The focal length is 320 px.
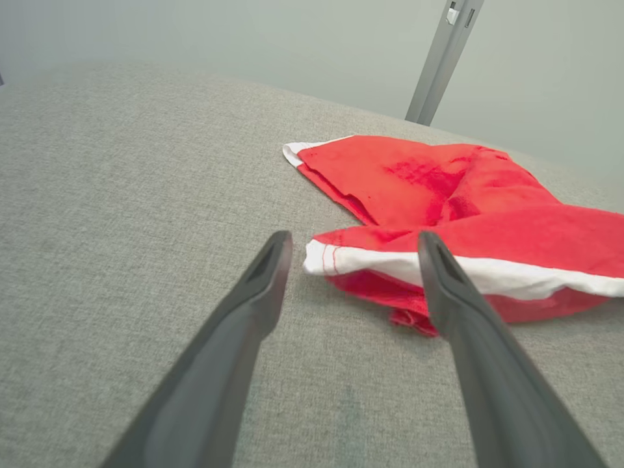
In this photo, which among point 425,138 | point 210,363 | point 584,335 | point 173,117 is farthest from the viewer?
point 425,138

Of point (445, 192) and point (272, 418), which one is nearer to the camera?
point (272, 418)

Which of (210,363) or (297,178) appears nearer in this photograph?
(210,363)

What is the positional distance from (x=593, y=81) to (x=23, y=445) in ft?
3.243

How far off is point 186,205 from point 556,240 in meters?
0.237

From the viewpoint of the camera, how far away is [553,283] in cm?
15.6

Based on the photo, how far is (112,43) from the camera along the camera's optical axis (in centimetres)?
69.4

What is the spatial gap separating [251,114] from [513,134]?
2.303 feet

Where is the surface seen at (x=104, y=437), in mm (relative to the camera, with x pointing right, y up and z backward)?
(-83, -82, -133)

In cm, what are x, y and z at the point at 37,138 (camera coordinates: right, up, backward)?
(-20.7, 7.3, -24.9)

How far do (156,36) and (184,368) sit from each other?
81.5cm

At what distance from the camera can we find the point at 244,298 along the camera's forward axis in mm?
79

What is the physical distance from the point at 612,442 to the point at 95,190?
339 mm

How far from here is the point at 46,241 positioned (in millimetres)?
185

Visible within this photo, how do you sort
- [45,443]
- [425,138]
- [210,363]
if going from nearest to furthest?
[210,363], [45,443], [425,138]

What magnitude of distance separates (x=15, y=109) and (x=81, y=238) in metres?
0.186

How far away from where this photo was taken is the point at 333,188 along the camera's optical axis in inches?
9.79

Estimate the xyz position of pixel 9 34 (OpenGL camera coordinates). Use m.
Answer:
(-0.666, 0.439, -0.701)

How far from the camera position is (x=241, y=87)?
382 millimetres

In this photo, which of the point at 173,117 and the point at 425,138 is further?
the point at 425,138

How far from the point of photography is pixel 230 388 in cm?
6.6

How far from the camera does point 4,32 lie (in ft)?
2.292

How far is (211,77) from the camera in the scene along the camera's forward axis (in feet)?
1.283
